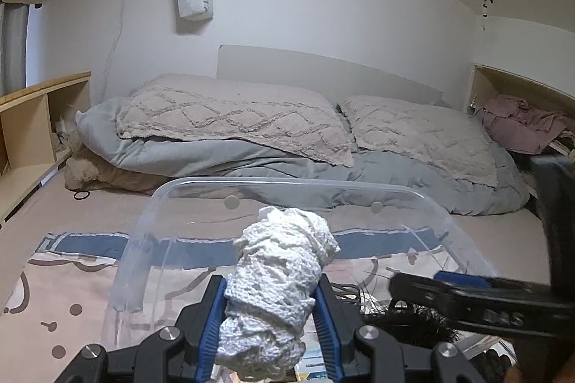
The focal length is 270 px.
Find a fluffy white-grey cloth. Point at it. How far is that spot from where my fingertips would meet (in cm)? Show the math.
Where the fingertips would meet: at (265, 284), depth: about 13.1 cm
Fluffy white-grey cloth: at (286, 248), depth: about 10.8 cm
Ahead = object depth - fingertip depth = 10.8 - 13.1 = -2.3 cm
Right of the fingertips: about 0.8 cm
Down from the fingertips: about -2.1 cm
Straight-line distance = sqrt(ahead^2 + right^2 + down^2) = sqrt((-2.3)^2 + 0.8^2 + (-2.1)^2) = 3.2 cm
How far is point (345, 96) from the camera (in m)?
1.06
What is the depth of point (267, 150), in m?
0.69
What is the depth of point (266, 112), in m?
0.71
